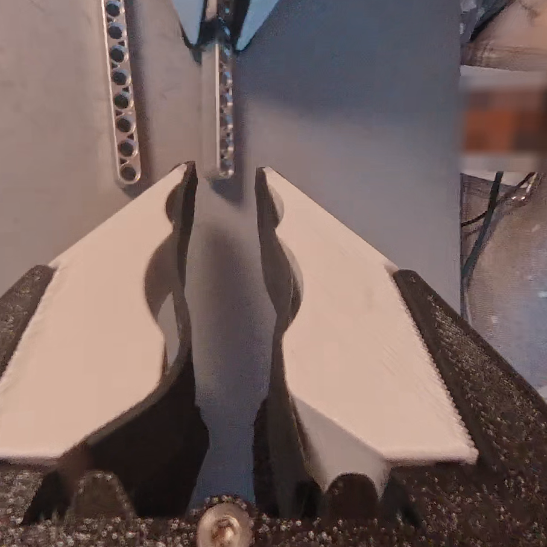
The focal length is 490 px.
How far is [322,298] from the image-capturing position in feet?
0.300

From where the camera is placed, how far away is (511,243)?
0.215 m

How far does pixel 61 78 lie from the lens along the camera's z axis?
0.487 ft

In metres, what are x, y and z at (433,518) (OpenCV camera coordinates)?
(0.018, 0.028, 0.062)

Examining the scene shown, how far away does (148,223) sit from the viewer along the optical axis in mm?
107

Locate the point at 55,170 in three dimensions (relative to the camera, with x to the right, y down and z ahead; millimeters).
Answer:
(-70, -33, 146)

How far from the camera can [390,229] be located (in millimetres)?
206

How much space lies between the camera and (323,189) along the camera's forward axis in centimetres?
19.3

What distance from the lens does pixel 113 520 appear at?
57mm

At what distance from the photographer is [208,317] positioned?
0.168 m

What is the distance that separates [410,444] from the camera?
0.228 feet
